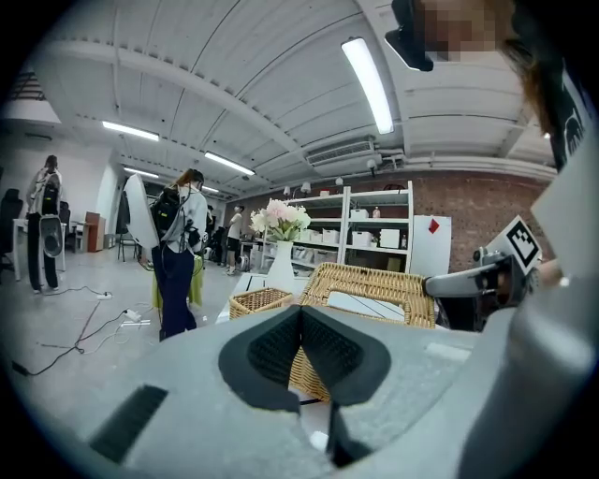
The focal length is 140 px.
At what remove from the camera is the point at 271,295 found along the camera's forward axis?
0.31 meters

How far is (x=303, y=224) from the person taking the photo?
19.19 inches

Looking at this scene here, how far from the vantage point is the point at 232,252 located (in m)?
2.96

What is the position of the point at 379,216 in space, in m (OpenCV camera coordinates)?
(1.259, -0.303, 2.062)

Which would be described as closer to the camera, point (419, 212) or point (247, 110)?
point (247, 110)

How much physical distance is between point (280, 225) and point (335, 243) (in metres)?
2.05

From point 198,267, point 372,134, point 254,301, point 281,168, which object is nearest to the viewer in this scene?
point 254,301

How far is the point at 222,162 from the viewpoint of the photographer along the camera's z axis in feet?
8.79

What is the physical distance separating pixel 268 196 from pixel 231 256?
8.419 feet

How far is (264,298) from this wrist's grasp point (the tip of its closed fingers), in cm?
22.4

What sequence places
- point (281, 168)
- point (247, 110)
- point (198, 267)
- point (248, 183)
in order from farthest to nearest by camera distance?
point (248, 183), point (281, 168), point (247, 110), point (198, 267)

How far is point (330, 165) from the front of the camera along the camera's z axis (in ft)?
9.03

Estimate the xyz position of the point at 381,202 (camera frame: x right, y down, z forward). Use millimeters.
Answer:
(1507, -615, 2379)

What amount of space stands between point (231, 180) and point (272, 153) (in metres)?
2.20

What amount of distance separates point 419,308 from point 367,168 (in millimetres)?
3179

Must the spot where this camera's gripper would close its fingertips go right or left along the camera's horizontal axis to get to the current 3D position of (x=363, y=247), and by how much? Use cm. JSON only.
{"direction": "right", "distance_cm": 95.4}

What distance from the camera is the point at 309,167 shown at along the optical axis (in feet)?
11.39

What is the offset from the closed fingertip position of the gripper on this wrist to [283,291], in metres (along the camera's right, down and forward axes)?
(-0.048, 0.080, 0.214)

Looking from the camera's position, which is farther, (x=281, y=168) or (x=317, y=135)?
(x=281, y=168)

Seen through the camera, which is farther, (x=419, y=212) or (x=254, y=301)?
(x=419, y=212)

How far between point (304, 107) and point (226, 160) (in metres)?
1.96

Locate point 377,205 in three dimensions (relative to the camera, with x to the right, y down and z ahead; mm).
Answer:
(1516, -594, 2534)

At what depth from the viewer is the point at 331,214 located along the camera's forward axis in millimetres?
3145

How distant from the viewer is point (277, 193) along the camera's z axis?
4499 millimetres

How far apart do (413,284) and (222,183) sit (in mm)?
5664

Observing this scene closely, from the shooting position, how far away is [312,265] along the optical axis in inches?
100.81

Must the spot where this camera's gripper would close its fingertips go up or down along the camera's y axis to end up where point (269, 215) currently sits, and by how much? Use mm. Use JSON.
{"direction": "up", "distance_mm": 114}
